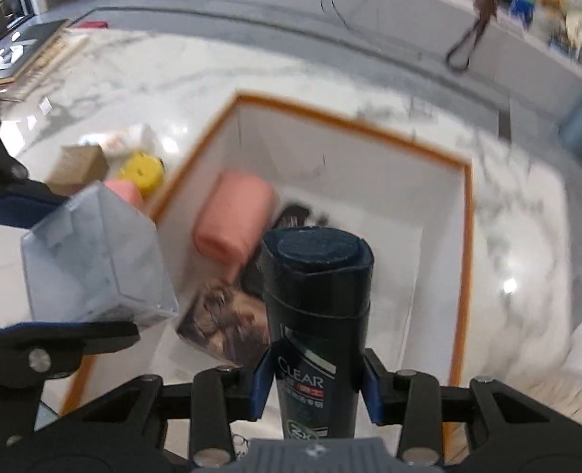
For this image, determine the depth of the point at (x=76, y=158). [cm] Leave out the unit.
35.2

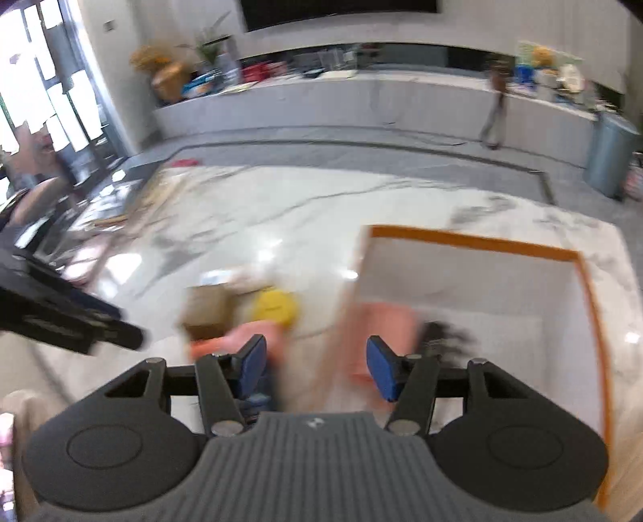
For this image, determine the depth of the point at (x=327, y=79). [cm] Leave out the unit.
144.5

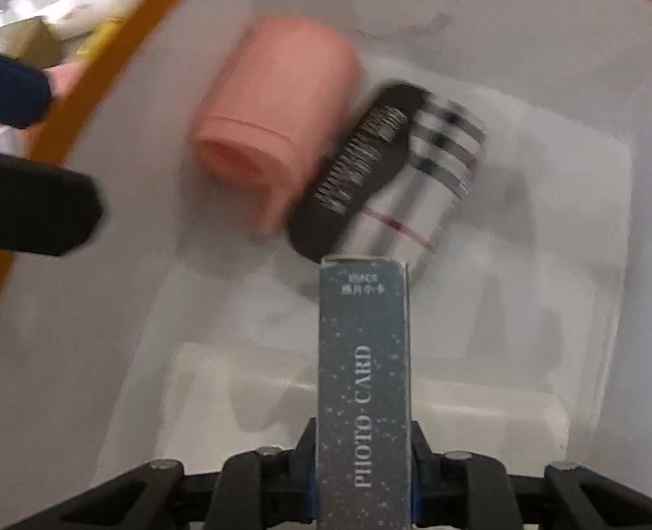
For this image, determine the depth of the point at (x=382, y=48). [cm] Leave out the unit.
25.3

